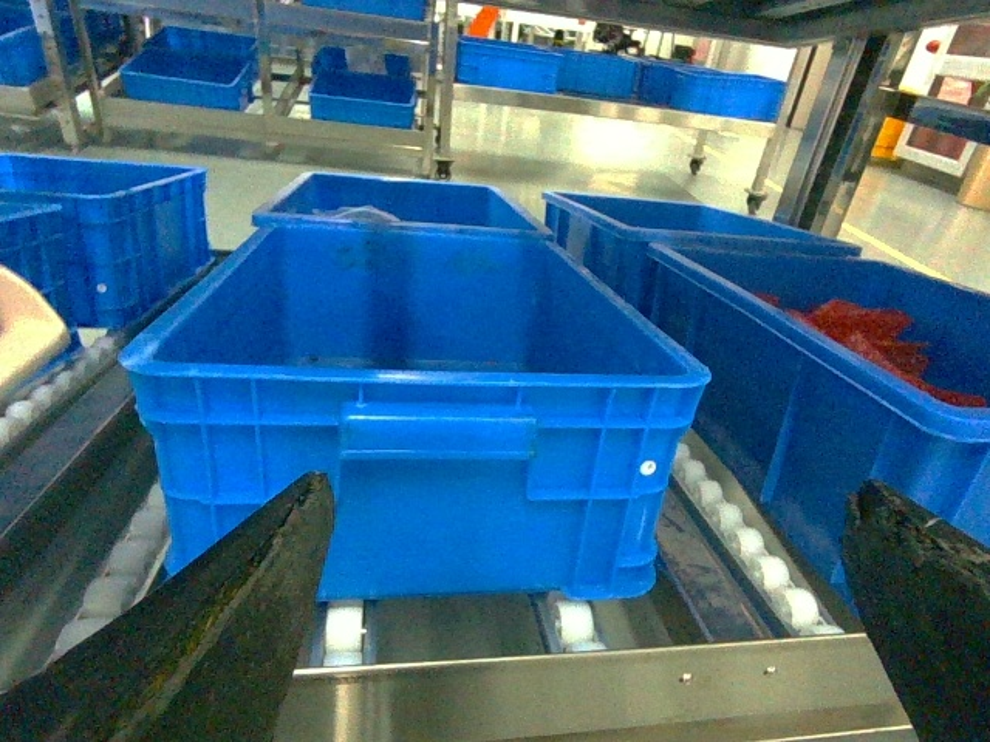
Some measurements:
how far in front of the tool tip is the blue crate at (410, 410), along the approach
Use cm. Just the number.
Answer: 19.4
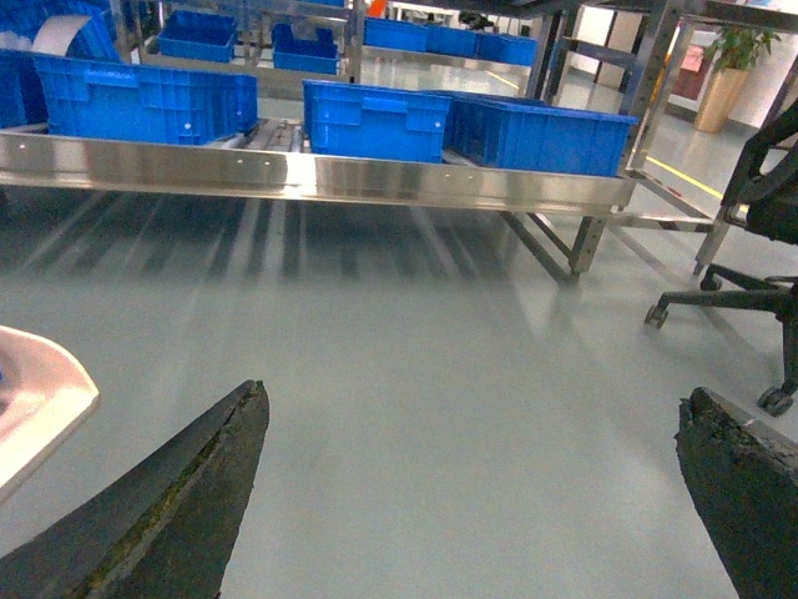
how far in front of the tool tip is the tray at (44, 399), along the approach
Use cm. Just the number.
Answer: 10.0
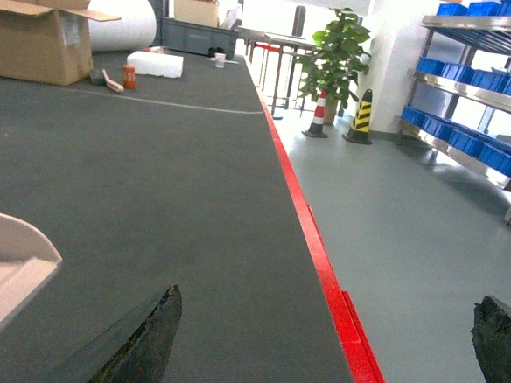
how far in front of the tool tip is the tray at (22, 254), along the approach
Use cm. Just the number.
Answer: 11.8
